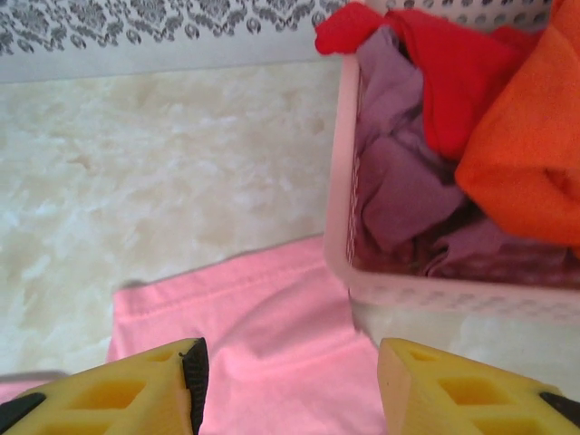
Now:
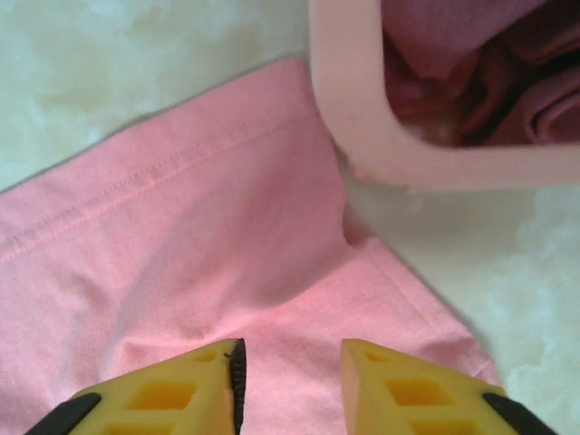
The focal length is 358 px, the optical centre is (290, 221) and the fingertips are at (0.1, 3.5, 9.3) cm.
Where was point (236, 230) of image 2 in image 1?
[287, 317]
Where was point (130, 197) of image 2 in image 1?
[234, 290]
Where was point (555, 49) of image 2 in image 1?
[437, 244]
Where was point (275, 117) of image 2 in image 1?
[317, 261]
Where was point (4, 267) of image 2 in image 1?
[159, 317]
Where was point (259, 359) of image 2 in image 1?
[287, 401]
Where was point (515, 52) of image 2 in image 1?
[426, 245]
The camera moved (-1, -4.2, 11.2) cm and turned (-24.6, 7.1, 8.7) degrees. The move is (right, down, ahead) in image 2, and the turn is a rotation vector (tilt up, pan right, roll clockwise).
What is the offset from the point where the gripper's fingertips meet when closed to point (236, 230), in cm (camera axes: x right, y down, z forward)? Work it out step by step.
Same point in image 1: (287, 317)
Lens distortion: small
Without the rotation = (287, 317) rotated by (24.6, -7.1, -8.7) degrees = (245, 164)
Shift in y = 164 - 230 = -66 px
Pixels from centre = 164 - 221 = -57 px
Depth = (focal length * move down - pixels from centre * move ahead) / shift = (358 * (-4.2) - (-57) * 11.2) / (-66) = (-1503.6 - (-638.4)) / (-66) = -865.2 / (-66) = 13.1 cm
Right of the camera = (x - centre x) * depth / focal length = (236 - 290) * 13.1 / 358 = -2.0 cm
Down from the camera = (y - centre y) * depth / focal length = (230 - 221) * 13.1 / 358 = 0.3 cm
Offset = (right, down, depth) - fingertips = (-2.0, 0.3, 13.1) - (0.1, 3.5, 9.3) = (-2.1, -3.2, 3.8) cm
Between the fingers? no
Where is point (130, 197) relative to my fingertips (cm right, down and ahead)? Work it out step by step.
Same point in image 1: (234, 290)
Lens distortion: small
Without the rotation = (234, 290) rotated by (24.6, -7.1, -8.7) degrees = (186, 146)
Shift in x = 186 - 130 = 56 px
Pixels from centre = 186 - 290 = -104 px
Depth = (focal length * move right - pixels from centre * move ahead) / shift = (358 * (-1) - (-104) * 11.2) / 56 = (-358 - (-1164.8)) / 56 = 806.8 / 56 = 14.4 cm
Right of the camera = (x - centre x) * depth / focal length = (130 - 290) * 14.4 / 358 = -6.4 cm
Down from the camera = (y - centre y) * depth / focal length = (197 - 221) * 14.4 / 358 = -1.0 cm
Offset = (right, down, depth) - fingertips = (-6.4, -1.0, 14.4) - (0.1, 3.5, 9.3) = (-6.5, -4.5, 5.1) cm
Between the fingers? no
